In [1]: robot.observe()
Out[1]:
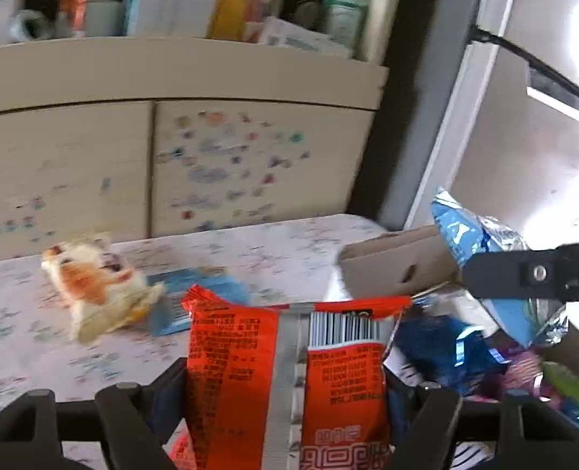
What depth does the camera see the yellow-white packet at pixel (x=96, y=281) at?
Depth: 27.3 cm.
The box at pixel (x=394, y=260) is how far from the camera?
32.1 cm or so.
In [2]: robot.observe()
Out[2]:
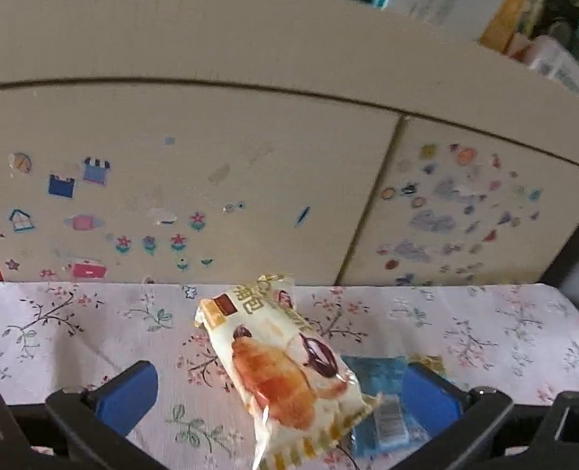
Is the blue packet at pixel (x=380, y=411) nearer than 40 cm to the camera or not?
yes
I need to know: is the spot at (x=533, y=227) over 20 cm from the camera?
yes
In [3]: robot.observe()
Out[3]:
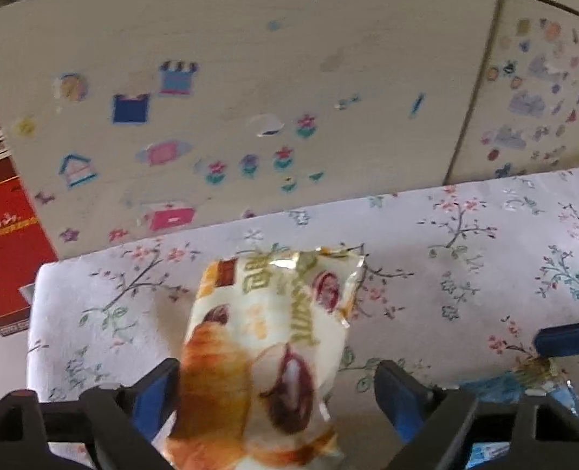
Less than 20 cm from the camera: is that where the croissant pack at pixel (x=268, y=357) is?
yes
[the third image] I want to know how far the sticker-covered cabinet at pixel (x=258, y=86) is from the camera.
Depth: 18.4 cm.
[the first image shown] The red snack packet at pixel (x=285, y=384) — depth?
11.0 cm from the camera.
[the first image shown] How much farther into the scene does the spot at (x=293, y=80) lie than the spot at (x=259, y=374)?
28.7 cm farther.
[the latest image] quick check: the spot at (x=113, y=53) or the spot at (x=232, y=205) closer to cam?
The closer one is the spot at (x=113, y=53).
